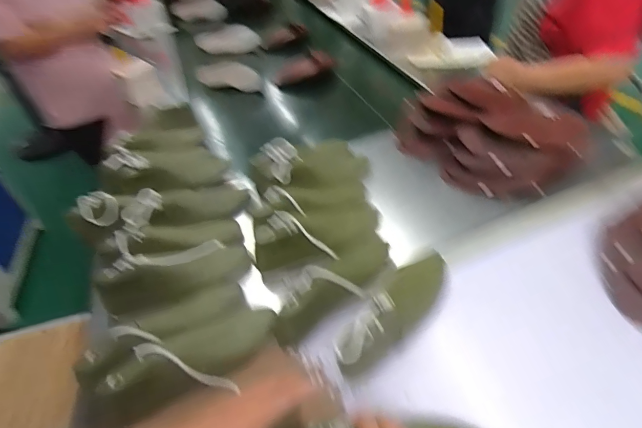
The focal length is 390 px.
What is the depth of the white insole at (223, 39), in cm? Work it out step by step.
Endpoints: (194, 40), (261, 38)
Real span ≈ 27.7 cm
Span in pixels = √((261 − 194)² + (40 − 38)²) = 67 px
Distance from the camera = focal length × real span ÷ span in pixels = 390 × 27.7 ÷ 67 = 161.2 cm
